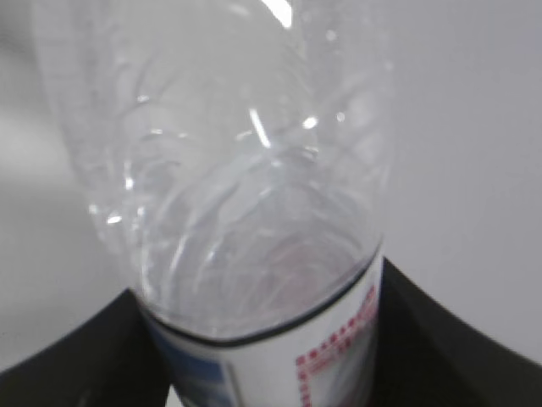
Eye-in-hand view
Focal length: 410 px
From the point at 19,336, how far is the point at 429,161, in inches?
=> 11.7 inches
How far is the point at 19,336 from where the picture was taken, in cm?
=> 21.6 centimeters
